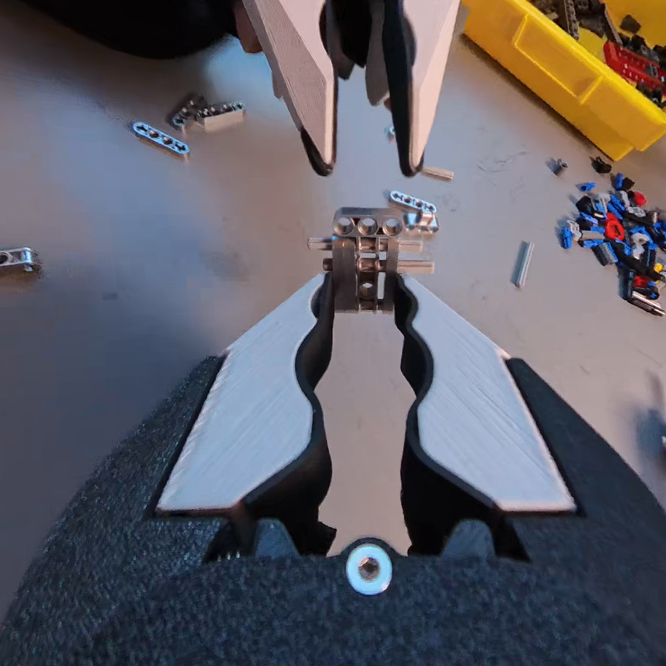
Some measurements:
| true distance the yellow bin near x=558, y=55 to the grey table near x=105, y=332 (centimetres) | 36.8 |
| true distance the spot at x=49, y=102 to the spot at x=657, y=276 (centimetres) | 39.1 |
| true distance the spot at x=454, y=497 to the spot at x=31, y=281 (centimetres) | 19.8 |
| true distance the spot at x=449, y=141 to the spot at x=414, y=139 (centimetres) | 18.3 |
